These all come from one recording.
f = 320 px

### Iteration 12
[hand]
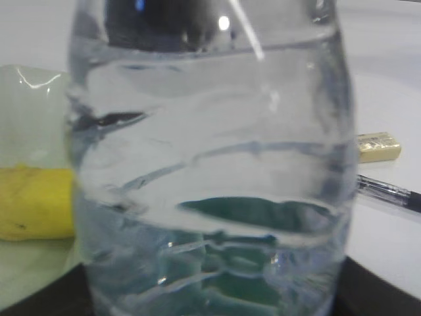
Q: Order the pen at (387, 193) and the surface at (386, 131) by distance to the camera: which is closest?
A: The pen at (387, 193).

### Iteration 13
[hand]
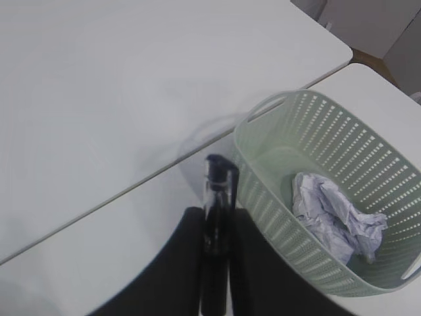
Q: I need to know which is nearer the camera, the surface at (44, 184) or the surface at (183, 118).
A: The surface at (44, 184).
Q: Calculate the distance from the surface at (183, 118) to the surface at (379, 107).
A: 33 centimetres.
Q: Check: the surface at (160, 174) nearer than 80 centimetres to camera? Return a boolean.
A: True
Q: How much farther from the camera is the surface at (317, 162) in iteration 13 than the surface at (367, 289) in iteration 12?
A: 37 centimetres.
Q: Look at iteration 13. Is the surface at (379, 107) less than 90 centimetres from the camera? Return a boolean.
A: True
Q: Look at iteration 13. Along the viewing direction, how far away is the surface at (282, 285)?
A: 7 centimetres.
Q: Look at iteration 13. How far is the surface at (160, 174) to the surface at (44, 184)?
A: 13 centimetres.
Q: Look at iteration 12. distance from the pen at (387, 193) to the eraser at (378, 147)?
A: 4 centimetres.
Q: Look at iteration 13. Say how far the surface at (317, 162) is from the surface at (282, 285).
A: 39 centimetres.
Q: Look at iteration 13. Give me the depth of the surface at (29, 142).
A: 39 centimetres.
